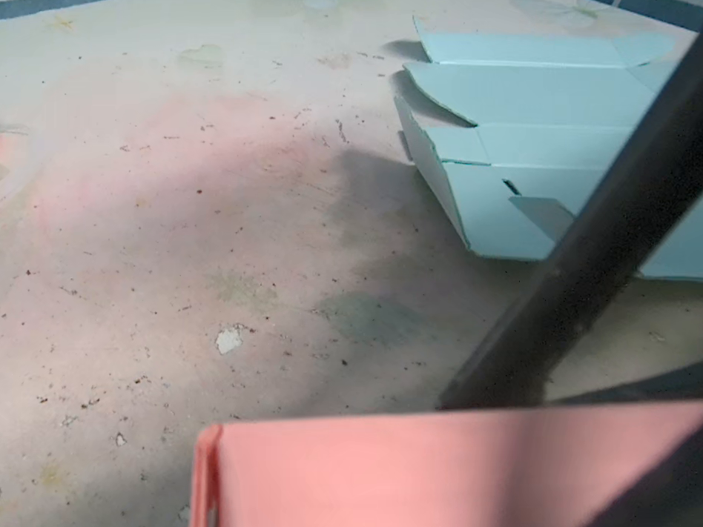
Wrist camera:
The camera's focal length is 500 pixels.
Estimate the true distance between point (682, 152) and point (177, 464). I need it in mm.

144 mm.

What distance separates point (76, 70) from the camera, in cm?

36.9 cm.

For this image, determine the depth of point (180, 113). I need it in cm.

34.2 cm.

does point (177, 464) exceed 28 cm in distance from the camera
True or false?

False.

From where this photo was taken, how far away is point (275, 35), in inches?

18.4 in.

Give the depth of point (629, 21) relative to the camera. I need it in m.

0.589 m.

